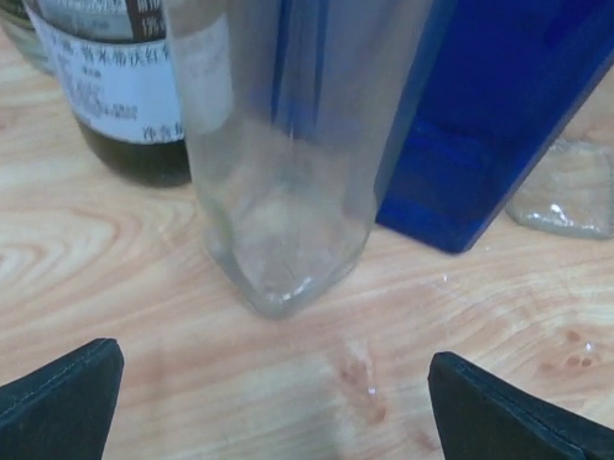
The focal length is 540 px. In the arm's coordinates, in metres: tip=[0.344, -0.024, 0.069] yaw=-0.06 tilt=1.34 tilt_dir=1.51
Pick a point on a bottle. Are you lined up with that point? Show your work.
Bottle: pixel (99, 26)
Going straight down, the gripper lands at: (275, 411)
Offset right in the image ≈ -0.053 m
Offset up in the image ≈ 0.089 m
Image right, in the arm's axes = (cos(yaw), sin(yaw)) = (cos(-0.06), sin(-0.06)) = (0.998, -0.060)
Image up, in the arm's axes = (-sin(yaw), cos(yaw)) = (0.060, 0.998)
Move = offset right × image right + offset up × image up = -0.053 × (0.998, -0.060) + 0.089 × (0.060, 0.998) = (-0.048, 0.092) m
Goal = tip + move = (0.344, -0.024) + (-0.048, 0.092) = (0.296, 0.068) m
Length of the move = √((-0.048)² + 0.092²) = 0.104 m
Lined up (within 0.02 m)? 0.104 ≥ 0.02, so no
